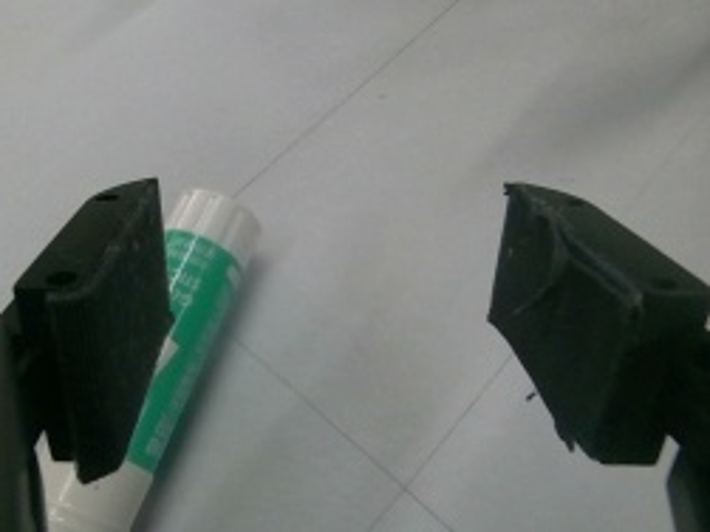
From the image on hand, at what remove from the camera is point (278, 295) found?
0.172 m

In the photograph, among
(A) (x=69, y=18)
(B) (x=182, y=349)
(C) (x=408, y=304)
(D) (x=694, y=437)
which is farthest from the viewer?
(A) (x=69, y=18)

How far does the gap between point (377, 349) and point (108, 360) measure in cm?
9.5

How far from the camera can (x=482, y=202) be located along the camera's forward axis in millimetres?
190

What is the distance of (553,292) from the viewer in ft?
0.322

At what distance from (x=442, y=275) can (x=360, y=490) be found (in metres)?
0.064

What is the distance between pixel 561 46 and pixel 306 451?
0.164m

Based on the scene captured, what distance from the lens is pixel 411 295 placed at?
0.571 ft

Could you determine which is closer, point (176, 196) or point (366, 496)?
point (366, 496)

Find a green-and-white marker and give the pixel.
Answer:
(179, 315)

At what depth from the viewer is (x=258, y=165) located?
19.5 cm

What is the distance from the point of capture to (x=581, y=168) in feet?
0.649

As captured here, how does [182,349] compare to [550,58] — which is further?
[550,58]

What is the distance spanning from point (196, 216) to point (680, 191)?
5.64 inches

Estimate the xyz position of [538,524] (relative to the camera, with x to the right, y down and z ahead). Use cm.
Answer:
(4.3, 6.1, 14.6)

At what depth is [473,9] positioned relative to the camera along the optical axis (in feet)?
0.760

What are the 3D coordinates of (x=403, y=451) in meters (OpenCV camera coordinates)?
(0.012, 0.046, 0.153)

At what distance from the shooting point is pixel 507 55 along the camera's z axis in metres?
0.221
